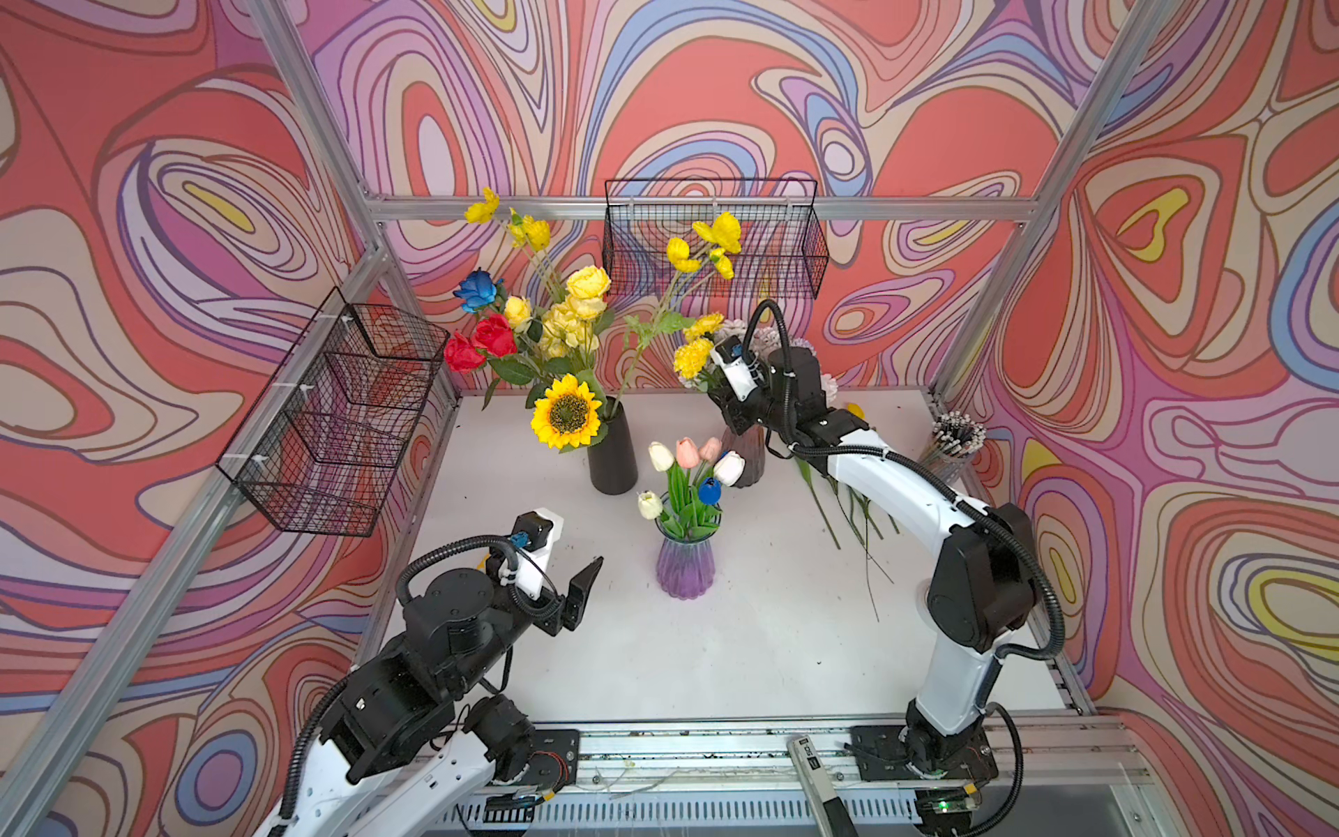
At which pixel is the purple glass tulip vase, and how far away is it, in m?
(684, 572), 0.965 m
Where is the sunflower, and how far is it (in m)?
(565, 418), 0.667 m
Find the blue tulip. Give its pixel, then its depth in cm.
(711, 489), 67.8 cm
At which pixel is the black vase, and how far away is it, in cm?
(609, 472), 103.2 cm
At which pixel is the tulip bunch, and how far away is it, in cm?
(695, 475), 77.9 cm
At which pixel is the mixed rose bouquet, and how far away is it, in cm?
(510, 343), 69.5 cm
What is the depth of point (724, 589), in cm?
91.5
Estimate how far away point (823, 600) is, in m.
0.903
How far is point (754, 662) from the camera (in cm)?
83.9
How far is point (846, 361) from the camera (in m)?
1.208
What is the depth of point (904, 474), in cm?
56.6
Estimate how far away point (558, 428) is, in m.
0.669
